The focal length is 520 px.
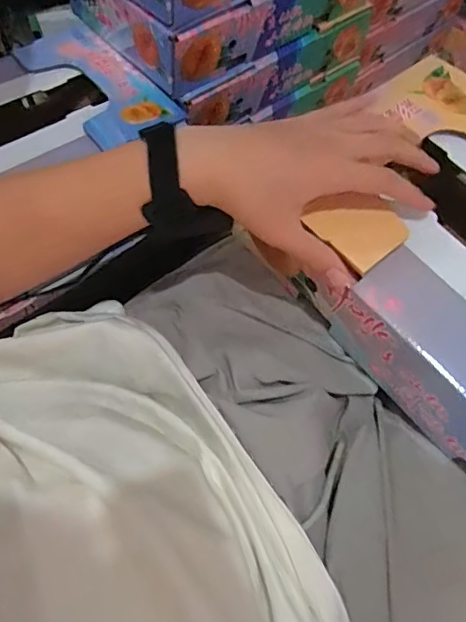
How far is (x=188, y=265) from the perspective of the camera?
0.539m

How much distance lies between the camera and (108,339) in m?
0.422

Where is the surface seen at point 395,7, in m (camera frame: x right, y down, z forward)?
(0.317, -0.599, 0.988)

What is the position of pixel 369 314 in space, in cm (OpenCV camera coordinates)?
(10.1, 0.0, 40.0)

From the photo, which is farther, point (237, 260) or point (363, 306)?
point (237, 260)

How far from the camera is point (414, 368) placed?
1.310 feet

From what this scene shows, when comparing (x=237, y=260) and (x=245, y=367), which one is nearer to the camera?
(x=245, y=367)

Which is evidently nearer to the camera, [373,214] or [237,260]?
[373,214]

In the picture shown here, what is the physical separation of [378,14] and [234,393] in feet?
2.887

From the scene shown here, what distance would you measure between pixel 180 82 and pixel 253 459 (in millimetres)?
506

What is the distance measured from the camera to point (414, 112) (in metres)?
0.473

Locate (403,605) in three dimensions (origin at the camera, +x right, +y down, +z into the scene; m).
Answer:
(0.120, 0.206, 0.403)

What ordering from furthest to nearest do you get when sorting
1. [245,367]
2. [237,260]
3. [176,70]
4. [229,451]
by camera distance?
[176,70] > [237,260] > [245,367] > [229,451]

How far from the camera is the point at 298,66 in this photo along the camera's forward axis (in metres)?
0.829

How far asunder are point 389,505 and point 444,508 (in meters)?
0.040

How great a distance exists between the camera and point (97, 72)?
2.295ft

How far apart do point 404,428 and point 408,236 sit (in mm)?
164

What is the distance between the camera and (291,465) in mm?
406

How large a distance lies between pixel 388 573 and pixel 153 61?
644 millimetres

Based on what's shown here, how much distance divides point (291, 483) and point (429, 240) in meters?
0.213

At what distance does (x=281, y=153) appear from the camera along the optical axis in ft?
1.241

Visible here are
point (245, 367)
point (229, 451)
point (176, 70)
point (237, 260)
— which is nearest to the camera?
point (229, 451)

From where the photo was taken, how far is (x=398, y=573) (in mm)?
409
